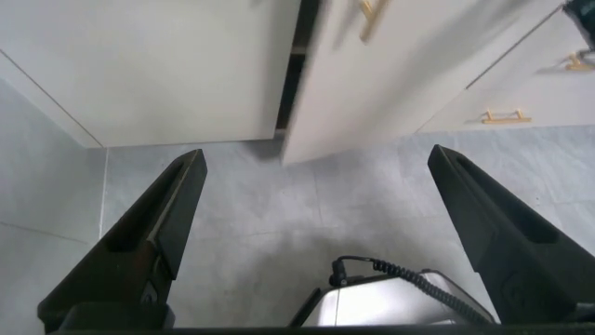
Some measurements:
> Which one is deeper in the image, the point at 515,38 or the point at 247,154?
point at 247,154
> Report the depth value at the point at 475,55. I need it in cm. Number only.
54.7
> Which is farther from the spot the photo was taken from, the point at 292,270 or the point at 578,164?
point at 578,164
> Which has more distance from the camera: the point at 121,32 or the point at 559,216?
point at 559,216
